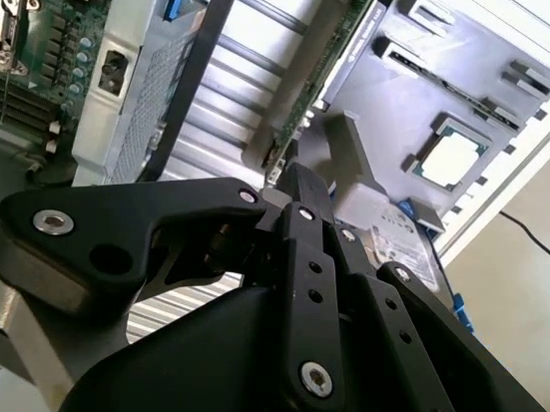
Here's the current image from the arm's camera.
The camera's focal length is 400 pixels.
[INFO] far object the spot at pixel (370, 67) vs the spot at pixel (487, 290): spot at pixel (487, 290)
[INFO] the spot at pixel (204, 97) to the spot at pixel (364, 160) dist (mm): 164
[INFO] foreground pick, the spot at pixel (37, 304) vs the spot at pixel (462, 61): spot at pixel (37, 304)
